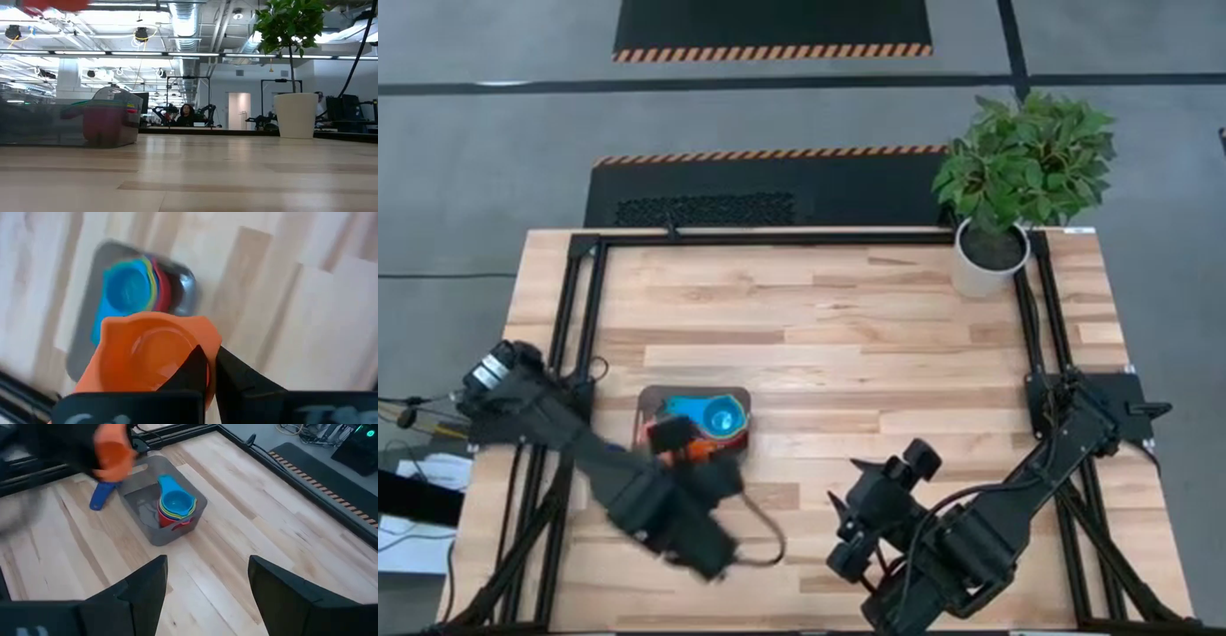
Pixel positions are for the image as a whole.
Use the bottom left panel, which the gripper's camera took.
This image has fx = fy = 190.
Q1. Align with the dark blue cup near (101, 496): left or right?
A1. Left.

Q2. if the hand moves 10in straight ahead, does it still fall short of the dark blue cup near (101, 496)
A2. Yes.

